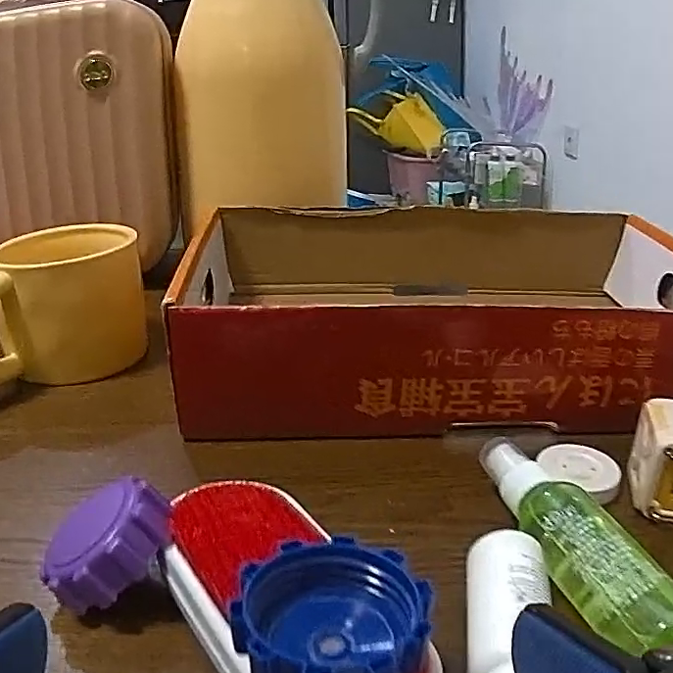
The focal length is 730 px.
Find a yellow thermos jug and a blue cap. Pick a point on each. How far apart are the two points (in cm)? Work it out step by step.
Yellow thermos jug: pixel (260, 62), depth ≈ 49.8 cm
Blue cap: pixel (330, 623), depth ≈ 19.7 cm
Difference across the image ≈ 32.9 cm
Depth difference = 49.8 - 19.7 = 30.1 cm
Total distance = sqrt(difference across the image^2 + depth difference^2) = sqrt(32.9^2 + 30.1^2) = 44.6 cm
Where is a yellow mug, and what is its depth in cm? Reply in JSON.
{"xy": [64, 291], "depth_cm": 39.8}
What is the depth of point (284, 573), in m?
0.204
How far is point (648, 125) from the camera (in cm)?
137.1
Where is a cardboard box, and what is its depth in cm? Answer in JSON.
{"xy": [303, 322], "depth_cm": 32.8}
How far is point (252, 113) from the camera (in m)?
0.515
